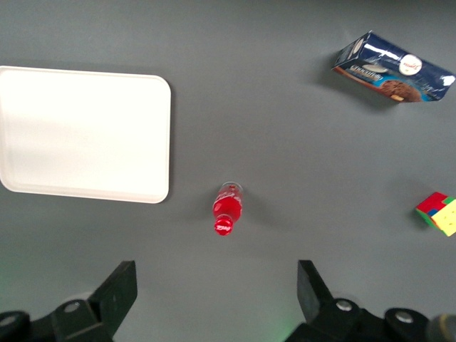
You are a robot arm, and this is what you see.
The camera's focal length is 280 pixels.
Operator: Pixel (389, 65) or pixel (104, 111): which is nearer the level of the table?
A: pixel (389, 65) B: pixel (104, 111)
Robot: B
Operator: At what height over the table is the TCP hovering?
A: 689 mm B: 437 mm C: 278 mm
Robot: B
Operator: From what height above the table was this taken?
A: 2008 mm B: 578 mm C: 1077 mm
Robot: B
